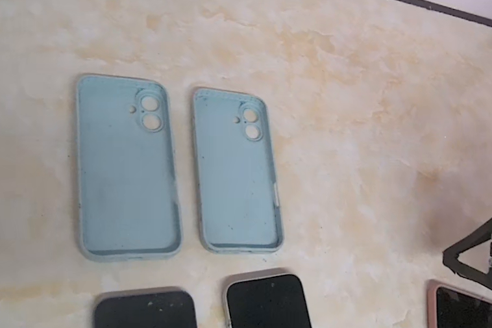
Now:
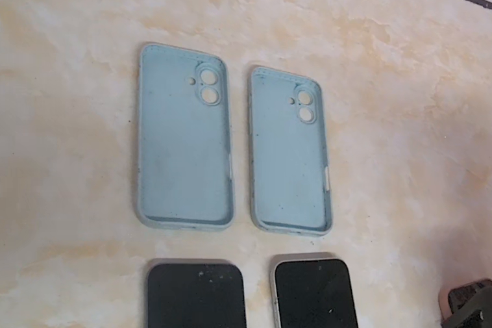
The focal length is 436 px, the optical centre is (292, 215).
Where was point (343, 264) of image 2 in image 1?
[296, 279]
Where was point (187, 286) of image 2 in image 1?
[136, 317]
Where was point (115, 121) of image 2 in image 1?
[53, 157]
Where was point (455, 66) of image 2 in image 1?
[401, 70]
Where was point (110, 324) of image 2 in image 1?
out of view
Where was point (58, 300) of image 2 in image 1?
out of view
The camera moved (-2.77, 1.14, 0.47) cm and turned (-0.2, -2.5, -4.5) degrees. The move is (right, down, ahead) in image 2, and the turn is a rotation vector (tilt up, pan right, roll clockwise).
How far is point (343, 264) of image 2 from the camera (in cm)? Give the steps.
Same point in image 1: (296, 279)
Lens distortion: small
Corrected for the turn = (296, 279) rotated by (0.2, 2.5, 4.5) degrees = (310, 278)
Shift in x = 310 − 343 = -33 px
Pixels from centre = 310 − 292 = 18 px
Depth = (focal length × move right − pixels from centre × move ahead) ÷ shift = (436 × (-2.77) − 18 × 0.47) ÷ (-33) = (-1207.72 − 8.46) ÷ (-33) = -1216.18 ÷ (-33) = 36.9 cm
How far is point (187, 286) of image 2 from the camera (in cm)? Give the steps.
Same point in image 1: (136, 317)
Lens distortion: small, but non-square pixels can throw off triangulation
Depth by eye ≈ 31.1 cm
